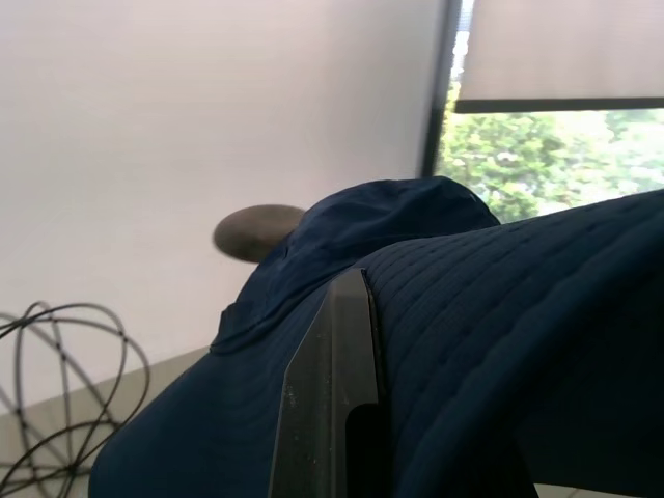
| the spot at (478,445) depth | 5.9 centimetres |
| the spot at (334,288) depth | 9.0 centimetres |
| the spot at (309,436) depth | 6.1 centimetres |
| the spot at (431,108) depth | 84.5 centimetres |
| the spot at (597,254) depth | 6.7 centimetres |
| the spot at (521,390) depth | 6.1 centimetres |
